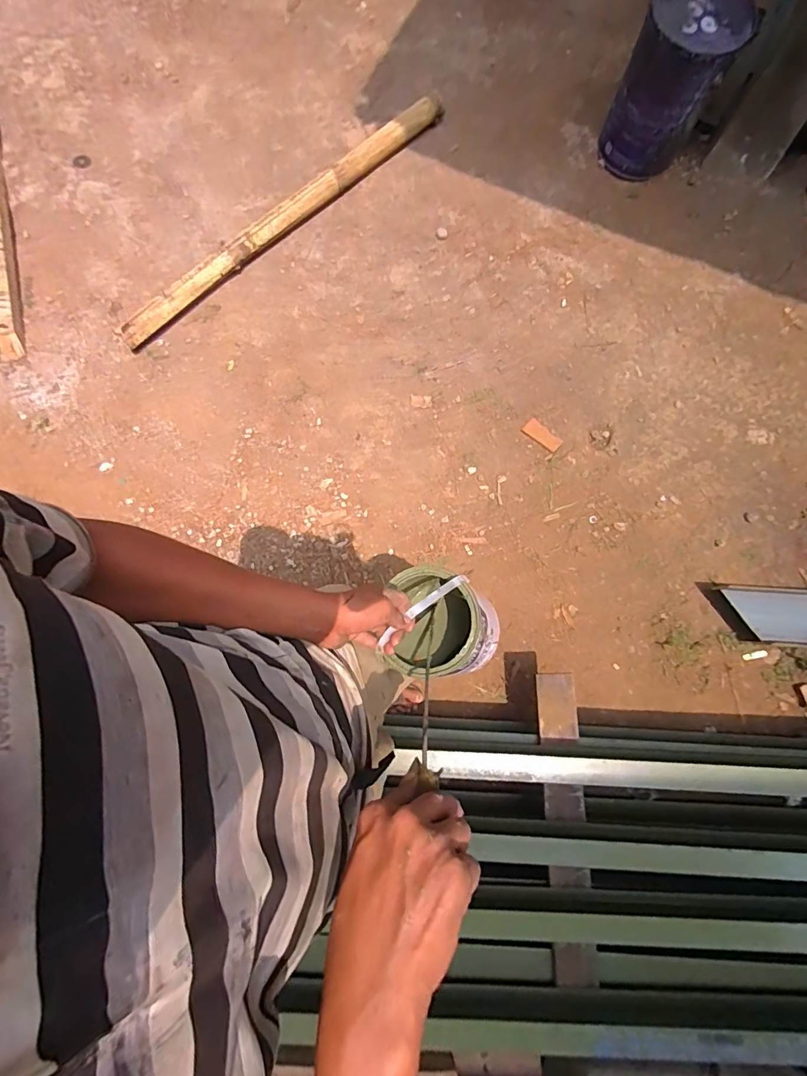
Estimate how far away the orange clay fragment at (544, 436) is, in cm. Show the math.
Opposite edges: (525, 423), (558, 450)
Physical size ≈ 13.1 cm
Apparent size = √((558 − 525)² + (450 − 423)²) = 43 px
Focal length ≈ 460 px
Depth = focal length × physical size / apparent size = 460 × 13.1 / 43 = 140.1 cm
